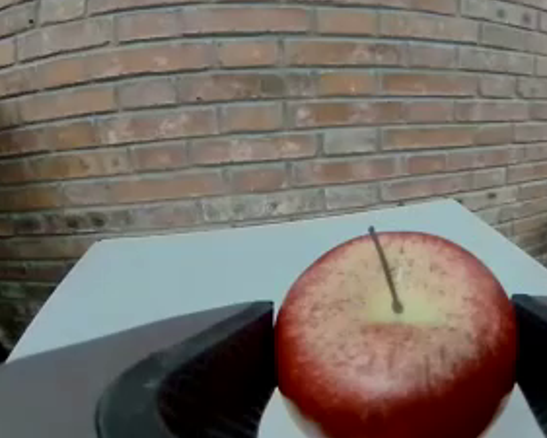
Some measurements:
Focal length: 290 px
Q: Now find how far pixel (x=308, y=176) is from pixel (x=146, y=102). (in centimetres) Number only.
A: 31.6
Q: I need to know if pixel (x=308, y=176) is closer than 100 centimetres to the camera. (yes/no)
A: yes
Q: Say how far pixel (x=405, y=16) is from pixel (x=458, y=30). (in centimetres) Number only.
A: 12.1
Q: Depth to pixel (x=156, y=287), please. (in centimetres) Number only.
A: 48.4
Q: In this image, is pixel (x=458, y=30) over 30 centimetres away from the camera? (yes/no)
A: yes
